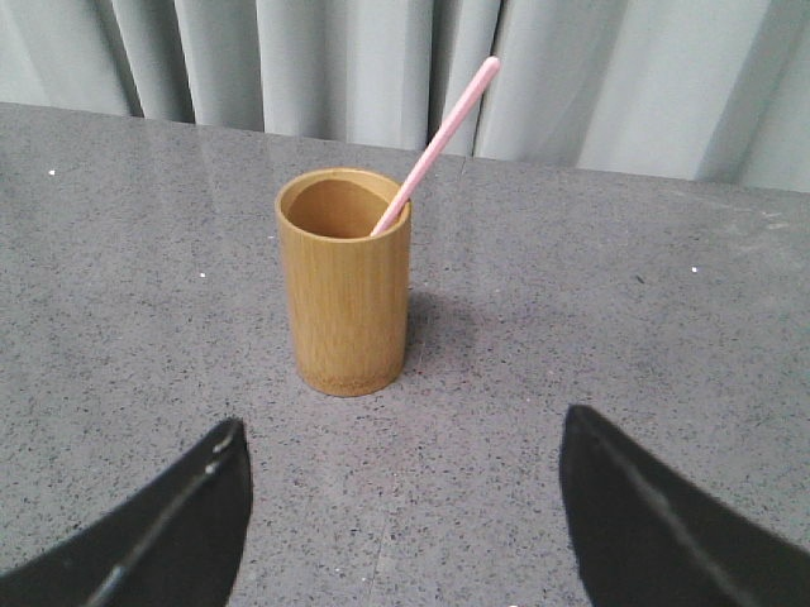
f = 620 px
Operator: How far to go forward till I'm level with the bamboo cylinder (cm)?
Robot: 22.6 cm
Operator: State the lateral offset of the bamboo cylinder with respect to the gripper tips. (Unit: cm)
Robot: left: 3.6 cm
